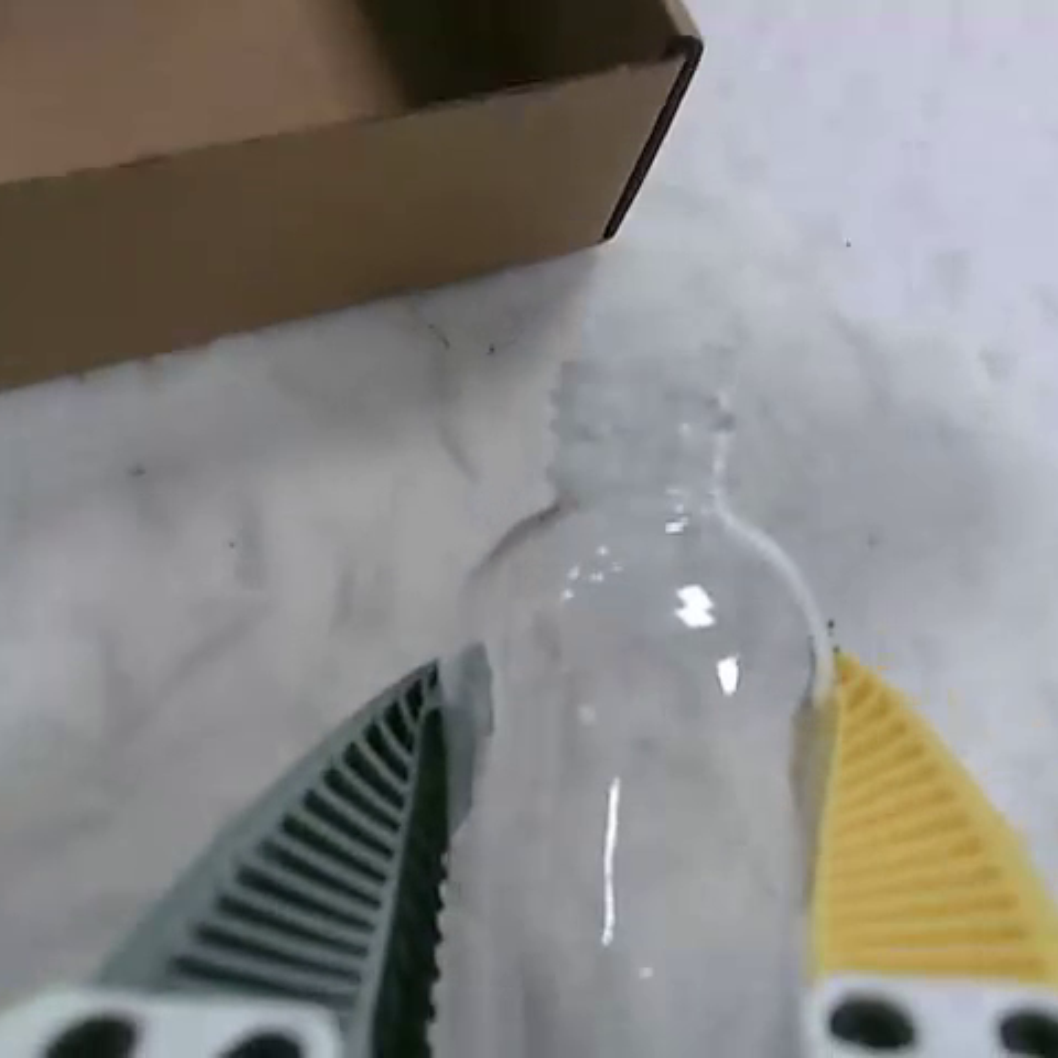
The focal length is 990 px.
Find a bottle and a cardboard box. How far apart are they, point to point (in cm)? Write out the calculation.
Bottle: at (627, 871), depth ≈ 12.4 cm
Cardboard box: at (142, 177), depth ≈ 12.9 cm
Gap in the image plane ≈ 10.8 cm
Depth gap = 12.9 − 12.4 = 0.5 cm
Total distance = √(gap in the image plane² + depth gap²) = √(10.8² + 0.5²) = 10.8 cm
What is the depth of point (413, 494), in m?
0.18
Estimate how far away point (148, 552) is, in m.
0.17
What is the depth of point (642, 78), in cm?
15.1
